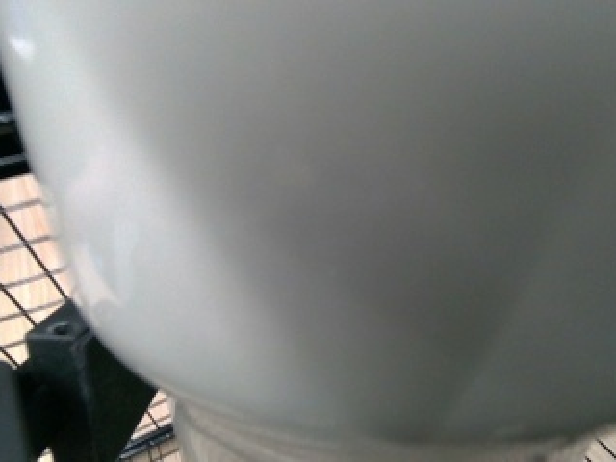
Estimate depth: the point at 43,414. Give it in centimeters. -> about 6.3 cm
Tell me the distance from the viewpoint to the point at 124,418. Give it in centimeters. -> about 7.2 cm
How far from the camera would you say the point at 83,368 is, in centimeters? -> about 6.3 cm
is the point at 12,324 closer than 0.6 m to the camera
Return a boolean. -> true
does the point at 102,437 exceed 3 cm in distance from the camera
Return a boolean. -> true
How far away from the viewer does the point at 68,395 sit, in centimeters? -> about 6.4 cm
